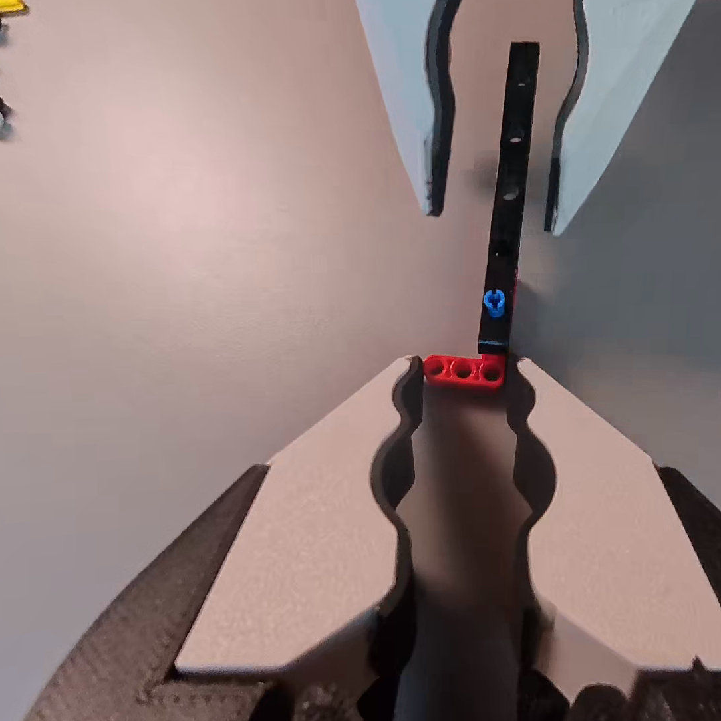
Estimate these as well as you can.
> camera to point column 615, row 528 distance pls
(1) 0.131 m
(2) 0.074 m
(2) 0.074 m
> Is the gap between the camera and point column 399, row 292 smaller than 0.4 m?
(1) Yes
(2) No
(1) Yes
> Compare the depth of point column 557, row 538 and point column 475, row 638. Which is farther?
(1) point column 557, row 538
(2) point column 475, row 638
(2) point column 475, row 638
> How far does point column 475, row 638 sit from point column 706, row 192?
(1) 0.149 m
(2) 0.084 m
(1) 0.149 m
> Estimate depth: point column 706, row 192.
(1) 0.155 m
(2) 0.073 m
(1) 0.155 m
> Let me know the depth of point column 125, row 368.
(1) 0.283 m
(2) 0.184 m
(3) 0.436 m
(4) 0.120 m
(2) 0.184 m
